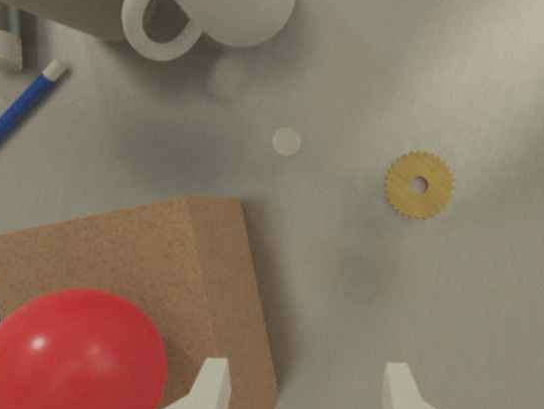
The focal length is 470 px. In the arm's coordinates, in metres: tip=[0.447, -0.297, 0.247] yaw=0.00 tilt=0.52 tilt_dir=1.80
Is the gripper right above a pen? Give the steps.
Pen: at (10, 116)
Going straight down, the gripper lands at: (345, 275)
Offset right in the image: about -0.244 m
Offset up in the image: about 0.104 m
Image right, in the arm's axes = (cos(yaw), sin(yaw)) = (cos(0.00), sin(0.00)) = (1.000, 0.000)
Image up, in the arm's axes = (-sin(yaw), cos(yaw)) = (0.000, 1.000)
Move = offset right * image right + offset up * image up = -0.244 * (1.000, 0.000) + 0.104 * (0.000, 1.000) = (-0.244, 0.104) m
Target = tip + move = (0.447, -0.297) + (-0.244, 0.104) = (0.203, -0.193) m
Distance to move = sqrt((-0.244)^2 + 0.104^2) = 0.265 m
Lined up (within 0.02 m)? 0.265 >= 0.02, so no
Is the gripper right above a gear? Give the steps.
Gear: at (433, 181)
Going straight down, the gripper lands at: (345, 275)
Offset right in the image: about 0.054 m
Offset up in the image: about 0.065 m
Image right, in the arm's axes = (cos(yaw), sin(yaw)) = (cos(0.00), sin(0.00)) = (1.000, 0.000)
Image up, in the arm's axes = (-sin(yaw), cos(yaw)) = (0.000, 1.000)
Move = offset right * image right + offset up * image up = 0.054 * (1.000, 0.000) + 0.065 * (0.000, 1.000) = (0.054, 0.065) m
Target = tip + move = (0.447, -0.297) + (0.054, 0.065) = (0.501, -0.232) m
Distance to move = sqrt(0.054^2 + 0.065^2) = 0.085 m
Lined up (within 0.02 m)? 0.085 >= 0.02, so no
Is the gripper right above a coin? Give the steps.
Coin: at (287, 141)
Going straight down, the gripper lands at: (345, 275)
Offset right in the image: about -0.043 m
Offset up in the image: about 0.091 m
Image right, in the arm's axes = (cos(yaw), sin(yaw)) = (cos(0.00), sin(0.00)) = (1.000, 0.000)
Image up, in the arm's axes = (-sin(yaw), cos(yaw)) = (0.000, 1.000)
Move = offset right * image right + offset up * image up = -0.043 * (1.000, 0.000) + 0.091 * (0.000, 1.000) = (-0.043, 0.091) m
Target = tip + move = (0.447, -0.297) + (-0.043, 0.091) = (0.404, -0.206) m
Distance to move = sqrt((-0.043)^2 + 0.091^2) = 0.101 m
Lined up (within 0.02 m)? 0.101 >= 0.02, so no
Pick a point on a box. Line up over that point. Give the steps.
Box: at (174, 285)
Going straight down, the gripper lands at: (345, 275)
Offset right in the image: about -0.080 m
Offset up in the image: about 0.005 m (measured parallel to the ground, though from here the point appears below the landing spot)
Image right, in the arm's axes = (cos(yaw), sin(yaw)) = (cos(0.00), sin(0.00)) = (1.000, 0.000)
Image up, in the arm's axes = (-sin(yaw), cos(yaw)) = (0.000, 1.000)
Move = offset right * image right + offset up * image up = -0.080 * (1.000, 0.000) + 0.005 * (0.000, 1.000) = (-0.080, 0.005) m
Target = tip + move = (0.447, -0.297) + (-0.080, 0.005) = (0.367, -0.292) m
Distance to move = sqrt((-0.080)^2 + 0.005^2) = 0.080 m
Already lined up (within 0.02 m)? 0.080 >= 0.02, so no
